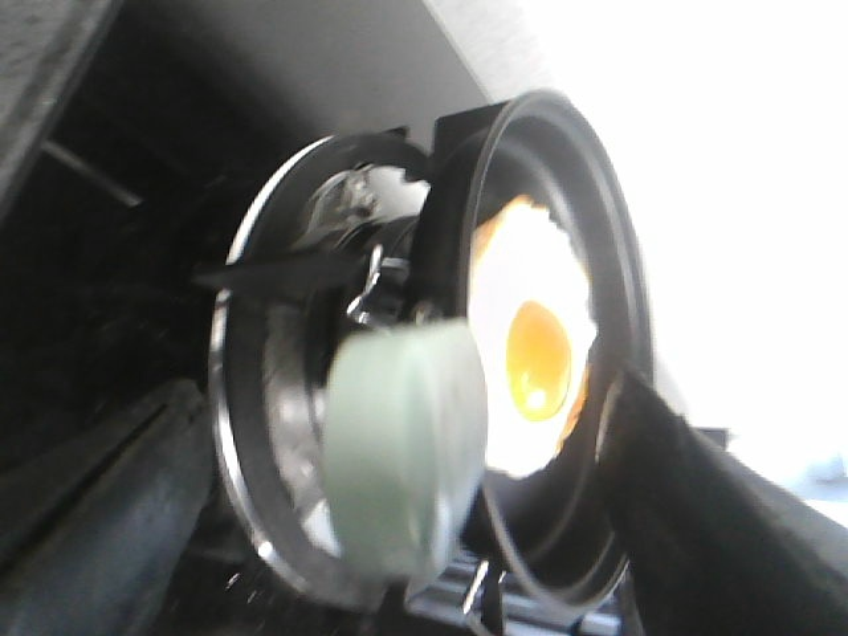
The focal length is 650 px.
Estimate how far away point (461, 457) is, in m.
0.11
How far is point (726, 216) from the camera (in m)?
0.59
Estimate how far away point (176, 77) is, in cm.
19.8
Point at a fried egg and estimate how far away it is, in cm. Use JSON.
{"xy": [534, 330], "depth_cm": 22.0}
